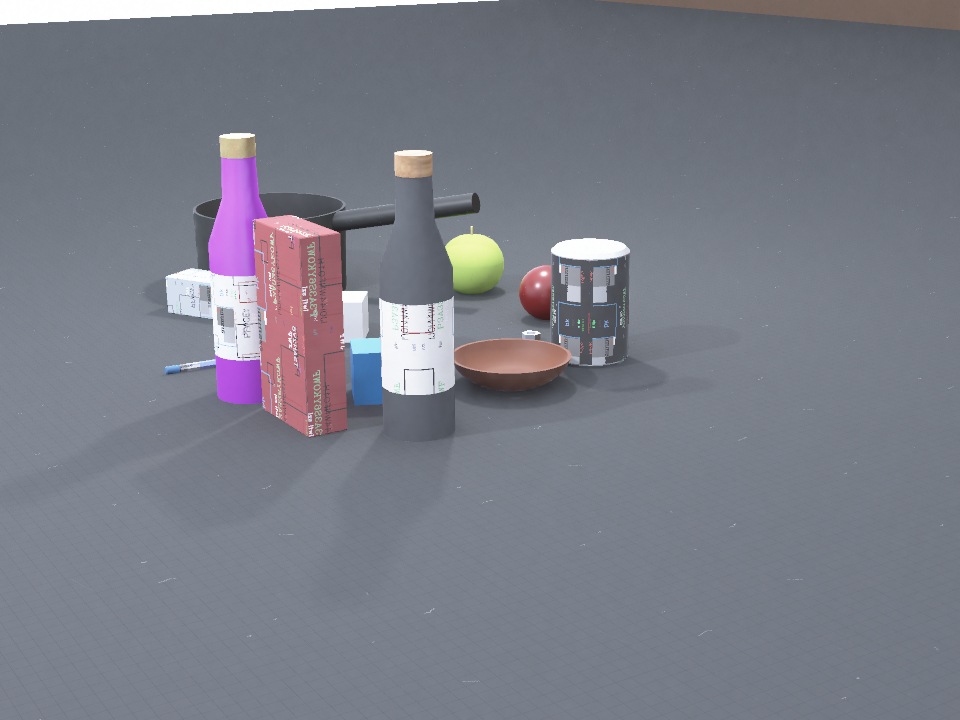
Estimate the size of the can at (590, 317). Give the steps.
Actual size ~ 12.1 cm
Edge pixels: (590, 239), (590, 368)
Apparent size = 368 - 239 = 129 px
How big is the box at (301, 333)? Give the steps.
Actual size ~ 18.2 cm
Edge pixels: (295, 216), (307, 436)
Apparent size = sqrt((307 - 295)**2 + (436 - 216)**2) = 220 px
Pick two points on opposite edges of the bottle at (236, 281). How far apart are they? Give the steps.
Actual size ~ 23.5 cm
Edge pixels: (233, 402), (240, 133)
Apparent size = sqrt((240 - 233)**2 + (402 - 133)**2) = 269 px
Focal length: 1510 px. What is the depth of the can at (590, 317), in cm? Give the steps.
Depth = focal length * actual size / apparent size = 1510 * 12.1 / 129 = 141.6 cm
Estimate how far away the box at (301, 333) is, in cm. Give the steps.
Depth = focal length * actual size / apparent size = 1510 * 18.2 / 220 = 124.9 cm
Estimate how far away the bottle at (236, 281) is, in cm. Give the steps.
Depth = focal length * actual size / apparent size = 1510 * 23.5 / 269 = 131.9 cm
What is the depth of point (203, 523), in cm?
107.1
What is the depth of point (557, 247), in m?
1.411
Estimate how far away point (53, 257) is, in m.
1.883
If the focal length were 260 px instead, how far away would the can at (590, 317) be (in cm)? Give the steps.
Depth = focal length * actual size / apparent size = 260 * 12.1 / 129 = 24.4 cm
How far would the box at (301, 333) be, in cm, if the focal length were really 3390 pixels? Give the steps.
Depth = focal length * actual size / apparent size = 3390 * 18.2 / 220 = 280.4 cm
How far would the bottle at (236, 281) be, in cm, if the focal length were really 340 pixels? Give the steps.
Depth = focal length * actual size / apparent size = 340 * 23.5 / 269 = 29.7 cm
